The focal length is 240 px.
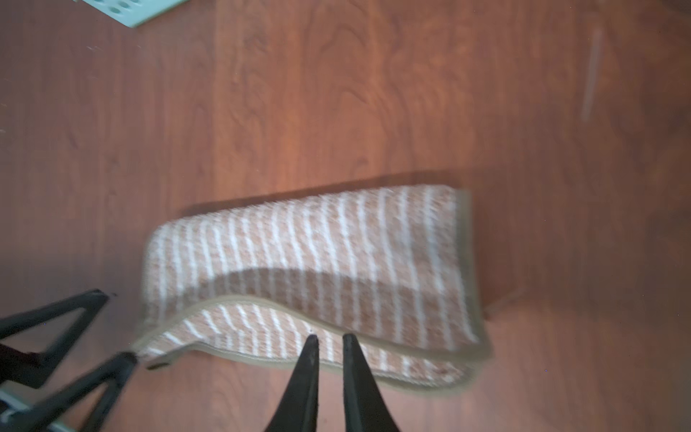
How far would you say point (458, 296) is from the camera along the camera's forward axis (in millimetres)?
141

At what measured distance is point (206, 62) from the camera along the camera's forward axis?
0.24 meters

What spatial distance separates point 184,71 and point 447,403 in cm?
34.6

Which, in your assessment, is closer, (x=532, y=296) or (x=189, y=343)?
(x=532, y=296)

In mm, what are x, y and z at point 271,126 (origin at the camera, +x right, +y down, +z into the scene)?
(-55, -69, 205)

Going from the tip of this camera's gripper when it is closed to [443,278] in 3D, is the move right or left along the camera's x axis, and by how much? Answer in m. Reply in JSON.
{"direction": "right", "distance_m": 0.063}

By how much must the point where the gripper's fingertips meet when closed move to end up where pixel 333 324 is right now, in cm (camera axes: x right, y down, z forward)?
(-0.3, 1.8, 6.7)

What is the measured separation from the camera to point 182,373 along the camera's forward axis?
23.4 centimetres

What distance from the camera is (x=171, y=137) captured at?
25.1 cm

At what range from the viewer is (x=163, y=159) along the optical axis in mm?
254

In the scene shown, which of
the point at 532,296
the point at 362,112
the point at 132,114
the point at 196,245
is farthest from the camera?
the point at 132,114

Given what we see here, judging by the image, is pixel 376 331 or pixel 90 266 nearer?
pixel 376 331

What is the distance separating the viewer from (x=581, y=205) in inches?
5.14

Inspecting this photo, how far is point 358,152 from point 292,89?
78 mm

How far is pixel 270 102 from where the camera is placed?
20.7cm

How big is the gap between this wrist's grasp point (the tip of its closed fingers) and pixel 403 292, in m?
0.07

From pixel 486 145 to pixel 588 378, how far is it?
0.13 m

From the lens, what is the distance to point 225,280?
0.617 feet

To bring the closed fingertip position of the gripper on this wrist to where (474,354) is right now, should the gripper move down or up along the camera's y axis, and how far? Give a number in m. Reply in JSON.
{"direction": "down", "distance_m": 0.022}

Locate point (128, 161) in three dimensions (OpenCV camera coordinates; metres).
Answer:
(-0.237, -0.055, 0.275)

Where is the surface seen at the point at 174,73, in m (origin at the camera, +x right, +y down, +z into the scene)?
(-0.169, -0.136, 0.252)

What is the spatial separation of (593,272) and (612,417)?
0.225 ft

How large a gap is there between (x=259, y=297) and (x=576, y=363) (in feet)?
0.62

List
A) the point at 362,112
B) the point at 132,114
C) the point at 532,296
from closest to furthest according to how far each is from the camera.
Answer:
the point at 532,296 < the point at 362,112 < the point at 132,114

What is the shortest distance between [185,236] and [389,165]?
0.566 feet

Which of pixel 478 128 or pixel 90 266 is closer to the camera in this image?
pixel 478 128

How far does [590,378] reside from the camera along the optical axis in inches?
5.00
